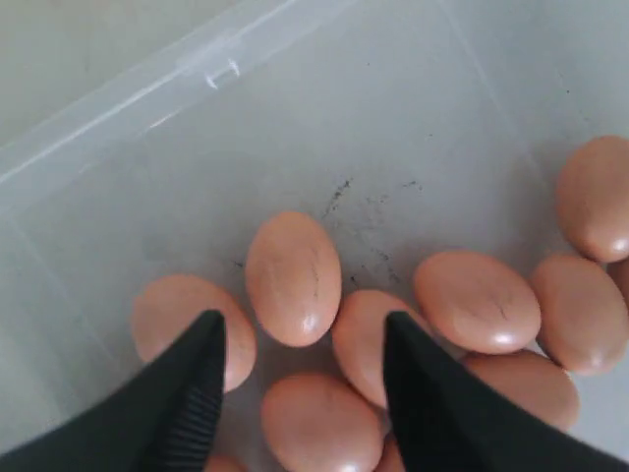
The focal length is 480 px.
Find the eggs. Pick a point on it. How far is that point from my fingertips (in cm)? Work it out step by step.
Where the fingertips would meet: pixel (310, 344), depth ≈ 12.0 cm
Eggs: pixel (294, 279), depth ≈ 19.6 cm
Ahead = object depth - fingertip depth = 19.6 - 12.0 = 7.6 cm
Right of the fingertips ≈ -0.7 cm
Down from the fingertips ≈ -0.6 cm
Total distance = √(ahead² + right² + down²) = √(7.6² + (-0.7)² + (-0.6)²) = 7.7 cm
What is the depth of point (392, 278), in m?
0.24
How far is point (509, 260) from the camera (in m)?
0.25
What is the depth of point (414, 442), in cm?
10.3
